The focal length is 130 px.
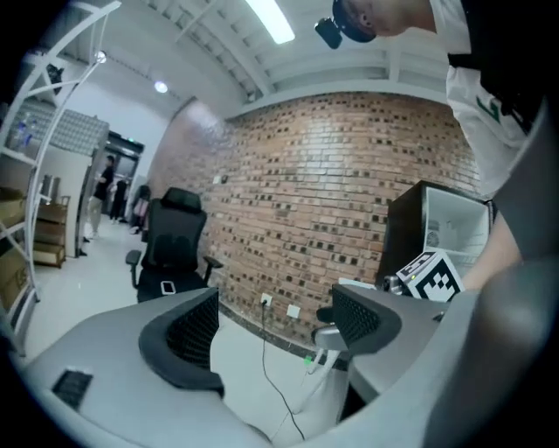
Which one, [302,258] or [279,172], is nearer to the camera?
[302,258]

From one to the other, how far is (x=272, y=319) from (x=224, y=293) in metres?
0.565

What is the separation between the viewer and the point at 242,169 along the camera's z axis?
4.496 ft

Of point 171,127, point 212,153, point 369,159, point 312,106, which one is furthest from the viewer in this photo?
point 171,127

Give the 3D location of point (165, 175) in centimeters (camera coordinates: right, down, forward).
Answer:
(-273.8, -113.4, 259.7)

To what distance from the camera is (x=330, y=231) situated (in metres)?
0.901

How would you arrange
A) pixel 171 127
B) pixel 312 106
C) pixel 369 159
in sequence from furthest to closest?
pixel 171 127 → pixel 312 106 → pixel 369 159

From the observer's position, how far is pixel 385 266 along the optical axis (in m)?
0.532

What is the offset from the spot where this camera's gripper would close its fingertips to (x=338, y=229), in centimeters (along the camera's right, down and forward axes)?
(42.8, 0.5, 76.9)

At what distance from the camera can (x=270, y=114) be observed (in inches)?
52.97

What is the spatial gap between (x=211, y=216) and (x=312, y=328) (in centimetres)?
150.5

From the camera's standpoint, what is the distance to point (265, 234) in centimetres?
112.4

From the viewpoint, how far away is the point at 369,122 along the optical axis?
2.773 ft

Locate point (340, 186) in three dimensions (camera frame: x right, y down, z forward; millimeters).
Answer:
(473, -257, 910)

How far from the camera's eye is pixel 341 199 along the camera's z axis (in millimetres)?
897

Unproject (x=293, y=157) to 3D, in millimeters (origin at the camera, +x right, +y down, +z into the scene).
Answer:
(149, -581, 1119)

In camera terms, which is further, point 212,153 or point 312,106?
point 212,153

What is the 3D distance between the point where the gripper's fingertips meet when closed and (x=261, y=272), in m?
1.055

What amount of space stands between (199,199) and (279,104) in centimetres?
145.5

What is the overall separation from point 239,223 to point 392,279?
1.242m

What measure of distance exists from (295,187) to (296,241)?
0.435 m

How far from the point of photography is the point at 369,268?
748 mm

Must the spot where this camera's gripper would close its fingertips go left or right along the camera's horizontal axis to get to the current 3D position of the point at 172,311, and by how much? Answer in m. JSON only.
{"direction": "left", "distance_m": 0.058}

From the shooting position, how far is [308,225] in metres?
0.975

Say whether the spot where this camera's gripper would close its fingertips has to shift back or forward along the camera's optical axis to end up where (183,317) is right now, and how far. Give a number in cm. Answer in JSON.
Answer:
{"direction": "back", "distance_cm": 6.2}

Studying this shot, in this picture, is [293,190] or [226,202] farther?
[226,202]

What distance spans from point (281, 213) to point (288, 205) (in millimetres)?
92
